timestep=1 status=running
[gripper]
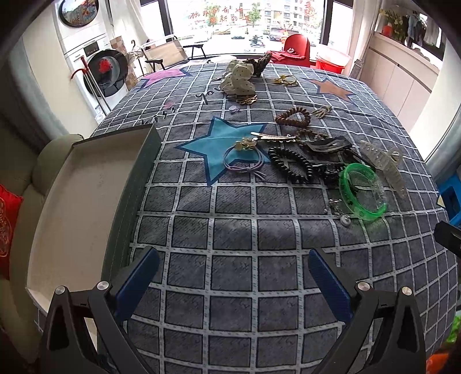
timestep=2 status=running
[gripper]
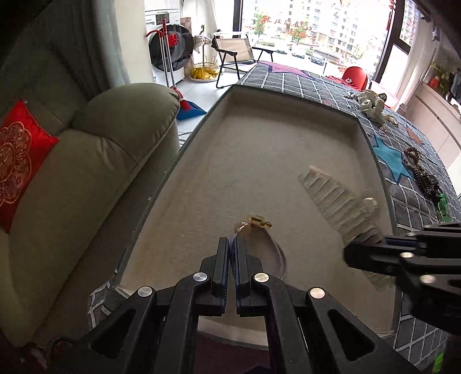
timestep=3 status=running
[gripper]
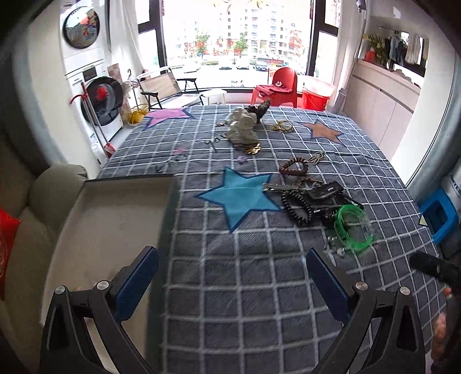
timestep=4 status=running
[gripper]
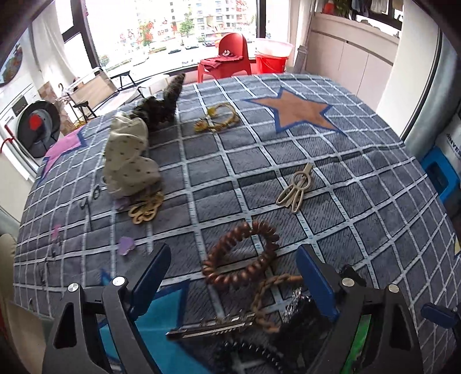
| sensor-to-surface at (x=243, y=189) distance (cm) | 16.2 |
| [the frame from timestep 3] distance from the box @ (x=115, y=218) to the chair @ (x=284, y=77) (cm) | 188.0 |
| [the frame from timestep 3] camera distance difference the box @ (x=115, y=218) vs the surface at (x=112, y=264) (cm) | 5.0 |
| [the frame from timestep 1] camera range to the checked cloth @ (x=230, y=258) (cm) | 16.0 |
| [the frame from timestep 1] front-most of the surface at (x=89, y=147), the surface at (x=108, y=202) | surface at (x=108, y=202) |
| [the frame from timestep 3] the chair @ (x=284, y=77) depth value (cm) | 145.4 |
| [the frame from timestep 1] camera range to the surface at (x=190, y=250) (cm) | 16.7 |
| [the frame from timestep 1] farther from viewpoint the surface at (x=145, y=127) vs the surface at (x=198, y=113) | surface at (x=198, y=113) |
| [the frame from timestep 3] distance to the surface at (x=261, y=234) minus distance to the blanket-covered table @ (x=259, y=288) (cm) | 4.6 |
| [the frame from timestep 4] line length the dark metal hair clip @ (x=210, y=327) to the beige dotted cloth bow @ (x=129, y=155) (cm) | 16.0 |
